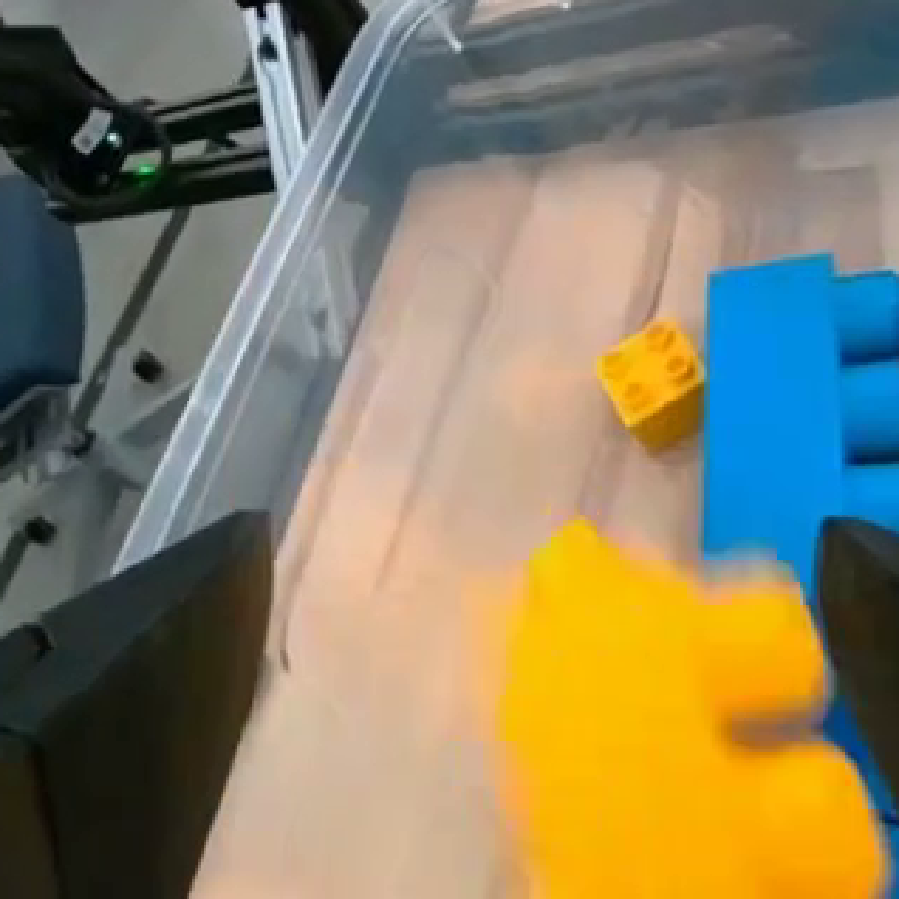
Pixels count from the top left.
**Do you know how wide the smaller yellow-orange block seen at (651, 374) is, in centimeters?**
3.1 cm

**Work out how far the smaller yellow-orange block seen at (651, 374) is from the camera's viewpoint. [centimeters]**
30.3 cm

